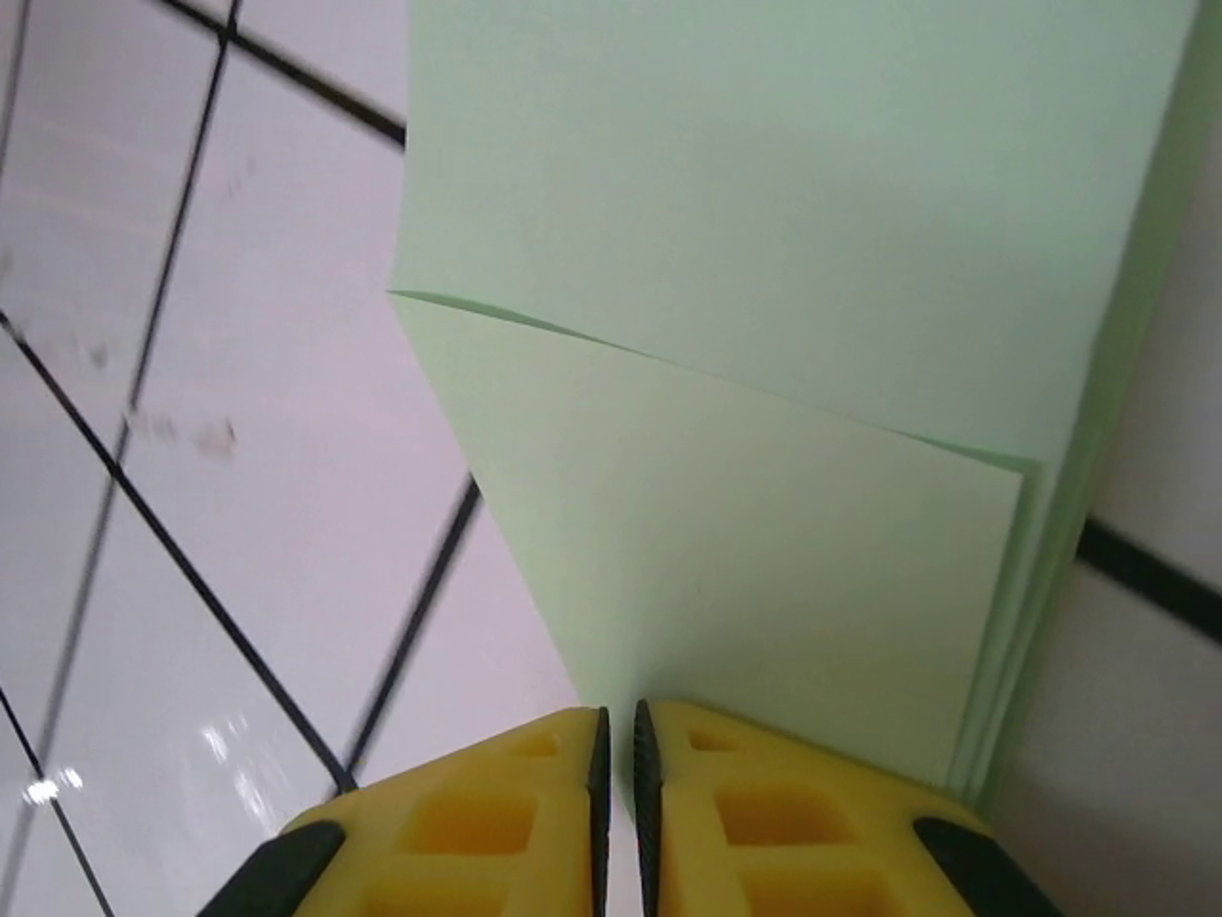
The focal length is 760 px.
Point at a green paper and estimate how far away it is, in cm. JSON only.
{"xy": [757, 554], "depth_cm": 8.4}
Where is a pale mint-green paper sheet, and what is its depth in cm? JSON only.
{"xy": [846, 209], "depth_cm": 7.7}
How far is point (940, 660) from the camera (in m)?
0.07
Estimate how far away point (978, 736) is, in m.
0.07
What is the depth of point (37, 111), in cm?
19.4
